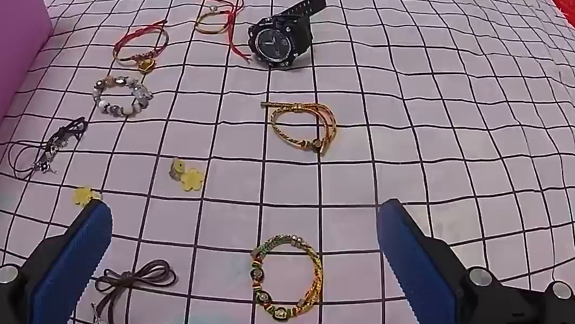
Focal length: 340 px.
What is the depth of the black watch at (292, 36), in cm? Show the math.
Actual span ≈ 4.8 cm
Edge pixels: (282, 12), (301, 54)
Span in pixels = √((301 − 282)² + (54 − 12)²) = 46 px
Distance from the camera = focal length × actual span ÷ span in pixels = 340 × 4.8 ÷ 46 = 35.5 cm
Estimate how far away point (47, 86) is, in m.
0.360
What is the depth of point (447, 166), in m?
0.261
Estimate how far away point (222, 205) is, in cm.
26.1
